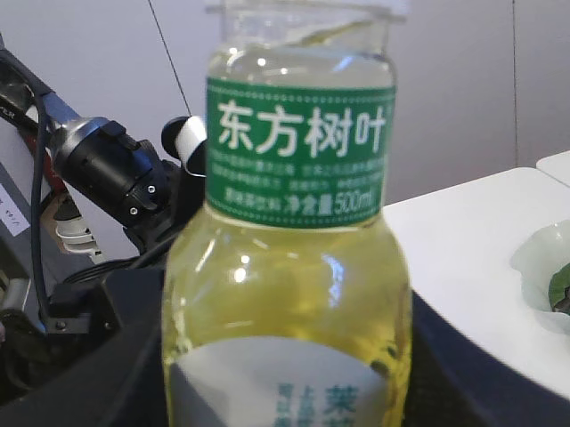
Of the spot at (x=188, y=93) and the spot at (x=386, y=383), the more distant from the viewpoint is the spot at (x=188, y=93).
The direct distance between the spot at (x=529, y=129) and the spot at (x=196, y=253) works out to 1368 mm.
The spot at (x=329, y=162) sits 80 mm from the camera.
